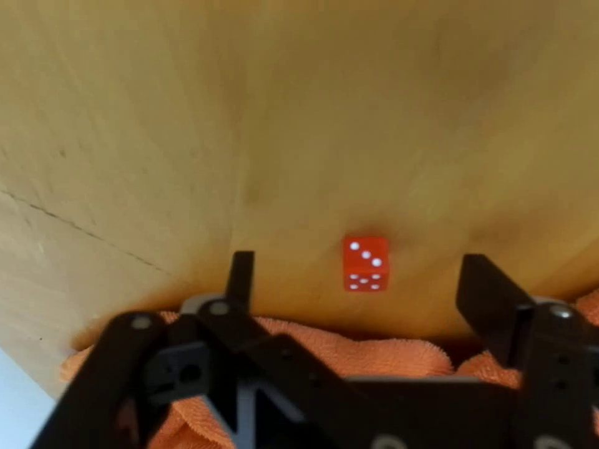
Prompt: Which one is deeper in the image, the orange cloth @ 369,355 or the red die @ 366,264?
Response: orange cloth

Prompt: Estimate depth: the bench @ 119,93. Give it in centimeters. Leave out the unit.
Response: 12.0

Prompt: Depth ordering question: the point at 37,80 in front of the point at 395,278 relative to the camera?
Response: Yes

